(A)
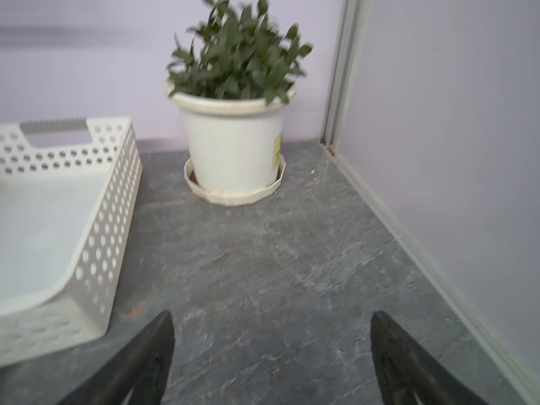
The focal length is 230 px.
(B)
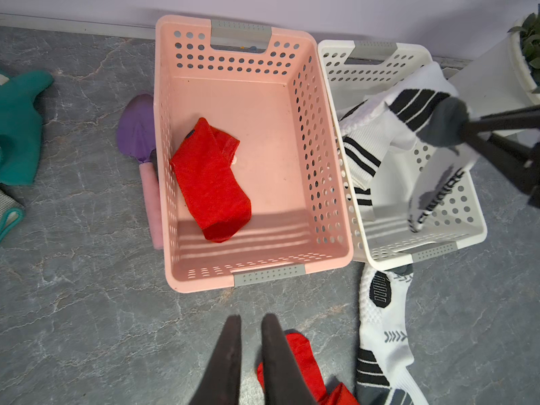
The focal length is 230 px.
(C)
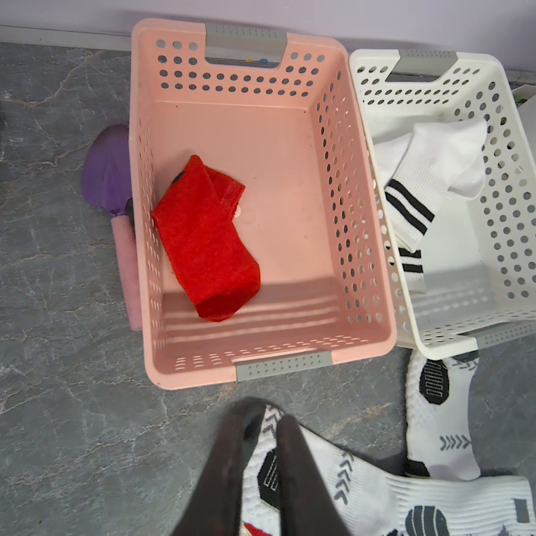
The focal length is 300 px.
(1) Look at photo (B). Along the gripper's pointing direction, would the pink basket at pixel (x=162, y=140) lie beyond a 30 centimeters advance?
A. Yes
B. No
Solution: B. No
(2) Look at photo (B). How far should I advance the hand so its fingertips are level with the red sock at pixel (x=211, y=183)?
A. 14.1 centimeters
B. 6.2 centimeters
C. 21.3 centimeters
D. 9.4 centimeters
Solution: C. 21.3 centimeters
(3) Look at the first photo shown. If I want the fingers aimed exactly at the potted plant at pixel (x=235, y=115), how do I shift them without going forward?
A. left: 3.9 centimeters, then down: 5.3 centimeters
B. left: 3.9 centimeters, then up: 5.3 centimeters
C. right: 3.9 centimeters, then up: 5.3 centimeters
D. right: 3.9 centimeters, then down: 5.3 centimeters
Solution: B. left: 3.9 centimeters, then up: 5.3 centimeters
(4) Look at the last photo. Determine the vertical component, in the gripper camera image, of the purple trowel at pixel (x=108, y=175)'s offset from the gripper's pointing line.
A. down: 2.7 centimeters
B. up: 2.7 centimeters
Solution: B. up: 2.7 centimeters
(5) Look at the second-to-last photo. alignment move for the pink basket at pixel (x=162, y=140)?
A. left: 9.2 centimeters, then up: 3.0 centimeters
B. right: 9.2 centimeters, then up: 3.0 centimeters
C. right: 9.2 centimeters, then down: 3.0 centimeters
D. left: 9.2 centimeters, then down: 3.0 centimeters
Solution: A. left: 9.2 centimeters, then up: 3.0 centimeters
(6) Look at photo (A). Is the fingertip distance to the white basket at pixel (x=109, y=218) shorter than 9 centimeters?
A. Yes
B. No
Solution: B. No
